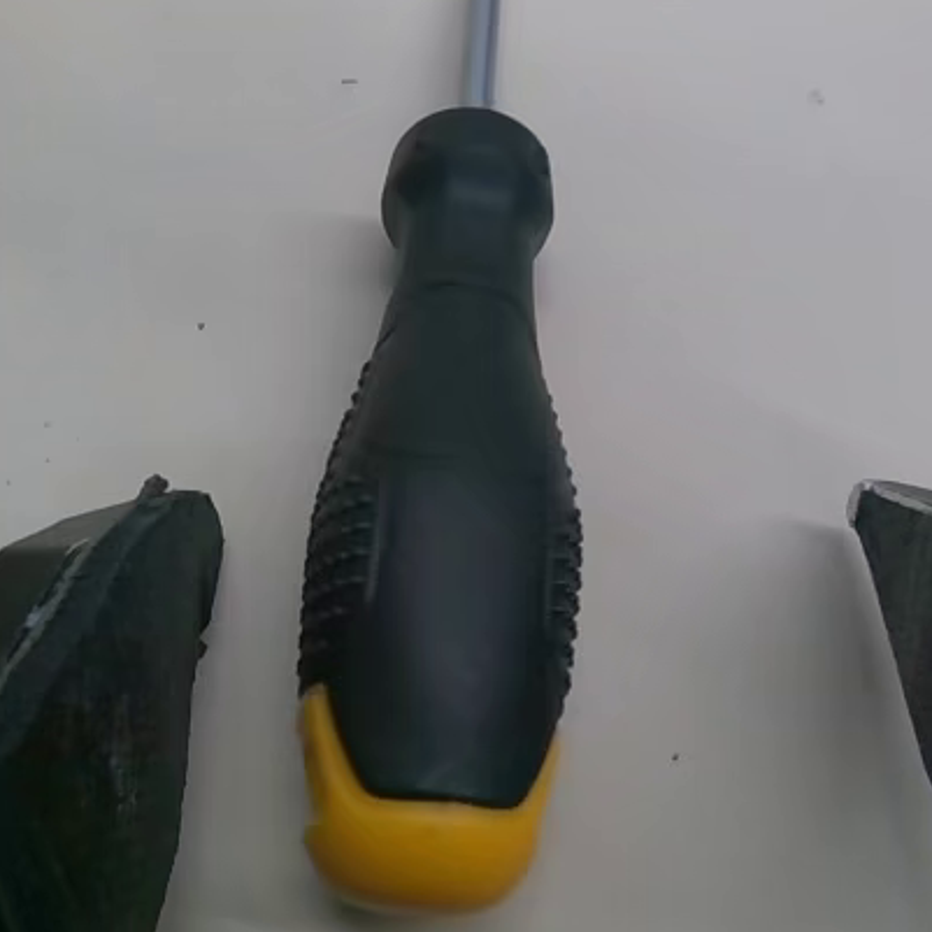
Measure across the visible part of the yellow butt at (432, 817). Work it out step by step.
Physical size ≈ 1.9 cm
Edge pixels: (310, 788), (536, 842)
Apparent size = sqrt((536 - 310)^2 + (842 - 788)^2) = 232 px
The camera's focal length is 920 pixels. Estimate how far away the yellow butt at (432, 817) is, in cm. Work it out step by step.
Depth = focal length * physical size / apparent size = 920 * 1.9 / 232 = 7.5 cm
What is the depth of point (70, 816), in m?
0.061
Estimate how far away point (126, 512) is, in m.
0.080
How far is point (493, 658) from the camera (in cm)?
7.6
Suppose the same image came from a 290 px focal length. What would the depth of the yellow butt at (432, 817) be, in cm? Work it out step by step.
Depth = focal length * physical size / apparent size = 290 * 1.9 / 232 = 2.4 cm
